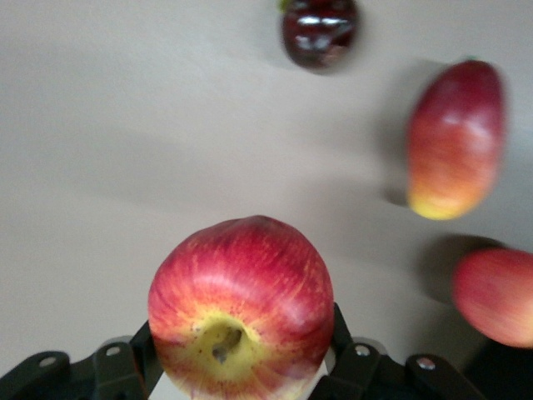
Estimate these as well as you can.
Operator: Is it correct to say that the apple sits farther from the camera than the mango?
Robot: no
Operator: Is it wrong to say that the mango sits right of the purple fruit at column 320, row 30 from the camera's point of view?
Robot: no
Operator: To close the gap between the purple fruit at column 320, row 30 and the mango by moving only the purple fruit at column 320, row 30, which way should the arm slide it in the image, right or left?
Robot: right
Operator: To focus on the purple fruit at column 320, row 30 instead of the apple, should a photographer set the lens nearer or farther?
Robot: farther
